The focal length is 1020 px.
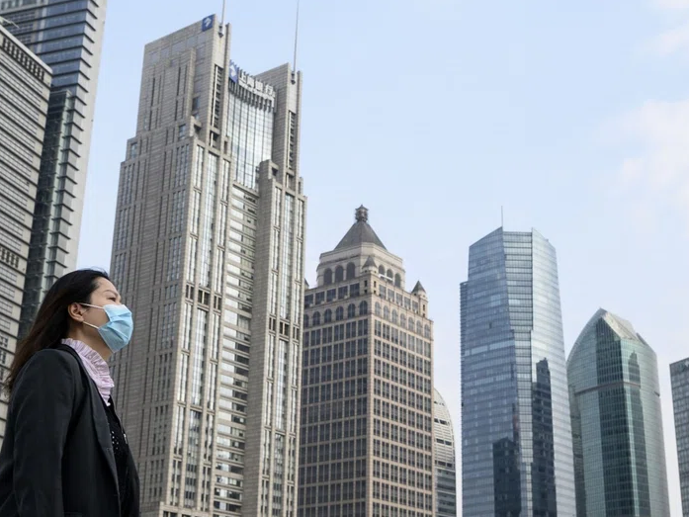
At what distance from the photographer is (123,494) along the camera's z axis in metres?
5.79

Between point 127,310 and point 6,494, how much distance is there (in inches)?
52.5

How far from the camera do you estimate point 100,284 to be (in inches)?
254

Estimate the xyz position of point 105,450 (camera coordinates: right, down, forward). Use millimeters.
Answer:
(-1313, 1052, 5592)

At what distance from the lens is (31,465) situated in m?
5.22

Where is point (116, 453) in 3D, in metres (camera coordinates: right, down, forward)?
(-1.32, 1.13, 5.90)

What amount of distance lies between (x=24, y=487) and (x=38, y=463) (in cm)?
14

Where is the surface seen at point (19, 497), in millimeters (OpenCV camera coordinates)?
(-1637, 1204, 5121)

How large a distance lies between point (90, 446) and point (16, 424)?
0.41 meters

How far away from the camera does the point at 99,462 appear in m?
5.58

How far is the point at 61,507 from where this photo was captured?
5165mm

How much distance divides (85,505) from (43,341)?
3.98 ft

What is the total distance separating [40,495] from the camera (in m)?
5.11

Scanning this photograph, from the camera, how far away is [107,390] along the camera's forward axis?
239 inches

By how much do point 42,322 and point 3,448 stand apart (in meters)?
0.95

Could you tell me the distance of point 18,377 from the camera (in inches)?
226

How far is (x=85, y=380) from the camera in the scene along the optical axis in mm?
5812
